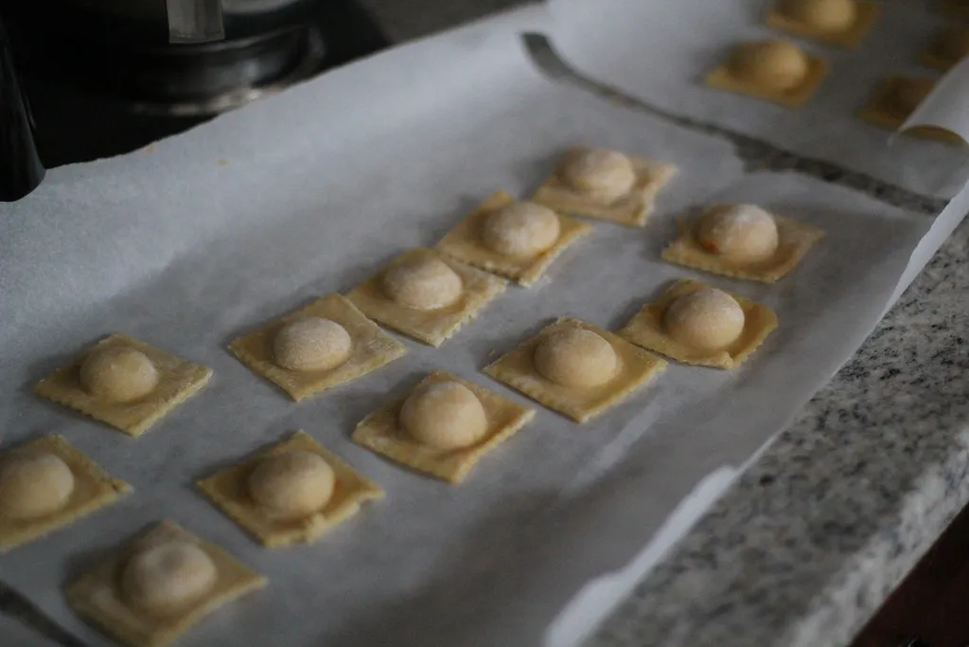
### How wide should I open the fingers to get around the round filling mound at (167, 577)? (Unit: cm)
3.1

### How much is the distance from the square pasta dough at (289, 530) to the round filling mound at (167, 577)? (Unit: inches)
1.9

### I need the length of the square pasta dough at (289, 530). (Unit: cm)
6.0

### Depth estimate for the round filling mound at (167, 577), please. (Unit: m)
0.537

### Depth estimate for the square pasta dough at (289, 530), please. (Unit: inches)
22.3

